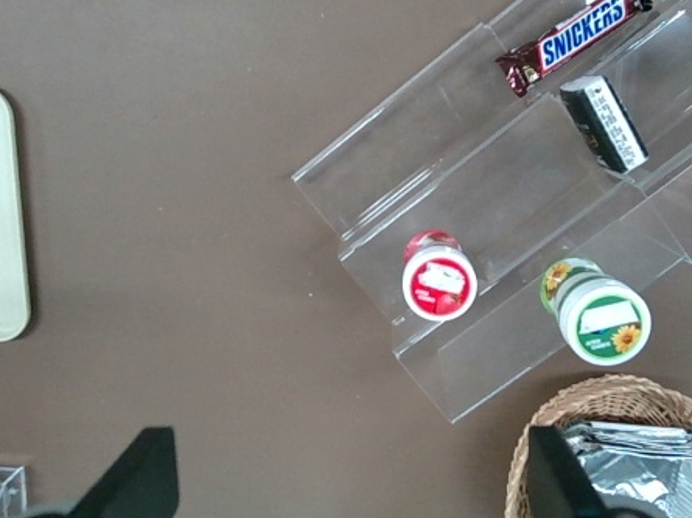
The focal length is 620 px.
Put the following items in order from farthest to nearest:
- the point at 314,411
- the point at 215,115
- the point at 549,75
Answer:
the point at 314,411 → the point at 215,115 → the point at 549,75

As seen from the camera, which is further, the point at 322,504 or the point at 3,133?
the point at 322,504

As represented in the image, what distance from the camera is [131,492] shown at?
124 mm

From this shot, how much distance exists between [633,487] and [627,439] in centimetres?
5.0

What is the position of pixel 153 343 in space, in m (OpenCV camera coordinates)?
(-0.192, 0.083, 0.644)

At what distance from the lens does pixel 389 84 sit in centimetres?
55.8

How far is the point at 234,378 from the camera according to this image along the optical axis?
2.125 ft

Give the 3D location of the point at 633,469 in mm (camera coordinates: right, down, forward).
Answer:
(265, 194, 566)

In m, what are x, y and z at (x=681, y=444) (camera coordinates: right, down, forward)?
(0.308, 0.170, 0.559)

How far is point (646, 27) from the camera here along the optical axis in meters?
0.507

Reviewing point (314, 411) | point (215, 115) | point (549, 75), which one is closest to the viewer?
point (549, 75)

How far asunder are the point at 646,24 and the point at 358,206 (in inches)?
11.90

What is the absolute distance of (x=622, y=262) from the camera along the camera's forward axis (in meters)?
0.499

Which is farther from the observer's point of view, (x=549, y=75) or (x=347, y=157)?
(x=347, y=157)

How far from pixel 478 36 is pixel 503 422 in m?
0.386

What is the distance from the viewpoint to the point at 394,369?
631 millimetres

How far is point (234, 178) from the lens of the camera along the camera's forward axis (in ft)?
1.944

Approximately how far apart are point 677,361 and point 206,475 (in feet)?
1.630

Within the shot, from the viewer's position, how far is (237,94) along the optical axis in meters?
0.571

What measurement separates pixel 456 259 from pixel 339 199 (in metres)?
0.212

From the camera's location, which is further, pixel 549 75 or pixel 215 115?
pixel 215 115

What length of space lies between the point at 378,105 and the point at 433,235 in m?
0.163

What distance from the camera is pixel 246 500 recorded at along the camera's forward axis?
26.85 inches
